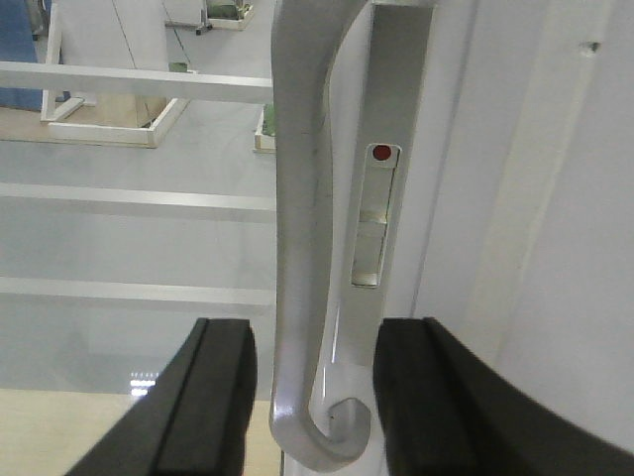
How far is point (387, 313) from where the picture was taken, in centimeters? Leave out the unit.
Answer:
29.6
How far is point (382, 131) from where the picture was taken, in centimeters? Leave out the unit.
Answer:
24.0
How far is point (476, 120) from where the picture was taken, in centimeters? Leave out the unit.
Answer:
23.2
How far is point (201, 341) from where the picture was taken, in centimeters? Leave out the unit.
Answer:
9.9
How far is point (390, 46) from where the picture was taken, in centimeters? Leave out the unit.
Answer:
21.9
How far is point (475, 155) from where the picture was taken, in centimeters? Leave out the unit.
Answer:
24.1
